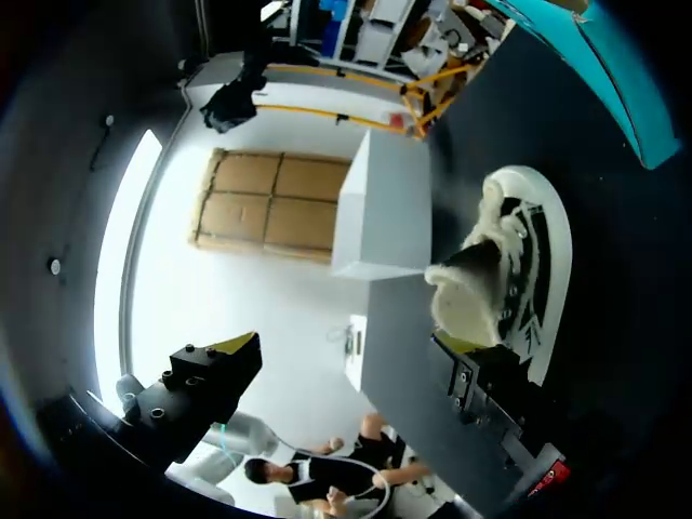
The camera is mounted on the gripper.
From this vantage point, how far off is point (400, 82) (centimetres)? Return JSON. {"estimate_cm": 177.9}
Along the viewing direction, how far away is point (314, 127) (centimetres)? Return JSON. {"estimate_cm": 181.8}
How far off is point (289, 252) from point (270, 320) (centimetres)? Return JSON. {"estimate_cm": 48.9}
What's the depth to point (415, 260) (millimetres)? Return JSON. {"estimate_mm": 409}
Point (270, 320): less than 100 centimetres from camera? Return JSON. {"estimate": false}
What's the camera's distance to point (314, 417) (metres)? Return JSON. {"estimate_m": 1.434}
